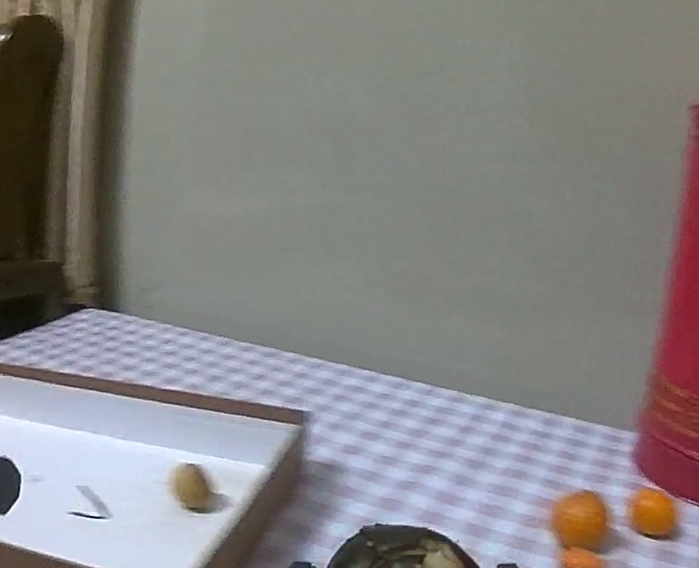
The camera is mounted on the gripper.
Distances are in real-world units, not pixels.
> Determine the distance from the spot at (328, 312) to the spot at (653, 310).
34.4 centimetres.
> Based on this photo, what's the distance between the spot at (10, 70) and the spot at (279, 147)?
38.0 centimetres.
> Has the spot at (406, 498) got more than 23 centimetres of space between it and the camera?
Yes.
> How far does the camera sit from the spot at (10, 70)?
76.9 centimetres.
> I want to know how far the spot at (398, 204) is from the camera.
69.1 centimetres.
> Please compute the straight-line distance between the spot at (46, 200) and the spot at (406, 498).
68.1 centimetres.
